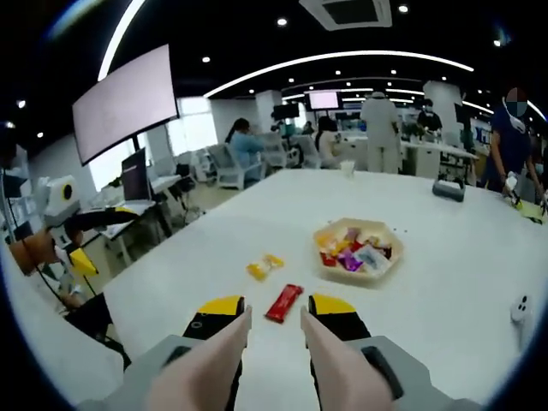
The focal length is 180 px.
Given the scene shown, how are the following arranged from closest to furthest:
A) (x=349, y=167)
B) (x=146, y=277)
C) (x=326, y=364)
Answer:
(x=326, y=364), (x=146, y=277), (x=349, y=167)

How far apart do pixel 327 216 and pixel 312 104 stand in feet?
8.569

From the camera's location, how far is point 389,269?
0.314 meters

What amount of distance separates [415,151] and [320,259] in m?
2.689

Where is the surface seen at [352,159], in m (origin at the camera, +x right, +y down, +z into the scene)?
(1.113, -0.776, 2.444)

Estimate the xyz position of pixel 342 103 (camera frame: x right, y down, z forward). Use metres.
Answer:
(1.038, -1.742, 2.387)

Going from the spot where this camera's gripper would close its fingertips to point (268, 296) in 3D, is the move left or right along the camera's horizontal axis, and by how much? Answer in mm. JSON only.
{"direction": "left", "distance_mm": 28}

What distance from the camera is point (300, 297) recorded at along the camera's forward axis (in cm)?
30.4

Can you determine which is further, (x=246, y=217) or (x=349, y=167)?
(x=349, y=167)

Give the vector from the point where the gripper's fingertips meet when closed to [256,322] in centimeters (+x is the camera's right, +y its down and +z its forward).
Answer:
(-4.6, 13.2, 13.9)

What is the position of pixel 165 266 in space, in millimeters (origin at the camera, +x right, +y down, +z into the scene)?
(-317, 155, 430)

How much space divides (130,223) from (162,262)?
25.3 cm

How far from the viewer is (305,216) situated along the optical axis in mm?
577

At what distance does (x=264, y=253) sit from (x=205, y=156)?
14.752 feet

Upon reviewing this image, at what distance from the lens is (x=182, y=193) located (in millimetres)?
2223

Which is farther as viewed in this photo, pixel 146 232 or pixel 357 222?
pixel 146 232

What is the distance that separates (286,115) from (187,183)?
258.0 centimetres

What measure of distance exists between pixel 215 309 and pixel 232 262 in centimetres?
36.1

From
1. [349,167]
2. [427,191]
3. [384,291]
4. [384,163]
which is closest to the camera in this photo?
[384,291]

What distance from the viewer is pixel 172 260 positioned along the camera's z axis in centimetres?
45.2

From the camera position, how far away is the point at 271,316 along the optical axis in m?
0.263

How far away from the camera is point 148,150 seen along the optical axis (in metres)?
3.582

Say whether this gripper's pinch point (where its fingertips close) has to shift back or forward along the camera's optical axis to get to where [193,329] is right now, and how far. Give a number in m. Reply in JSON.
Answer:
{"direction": "back", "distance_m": 0.068}

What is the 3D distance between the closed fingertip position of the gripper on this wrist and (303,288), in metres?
0.212

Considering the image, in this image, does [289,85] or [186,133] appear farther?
[289,85]

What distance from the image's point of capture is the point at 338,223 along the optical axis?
45.7 centimetres

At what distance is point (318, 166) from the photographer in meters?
2.218
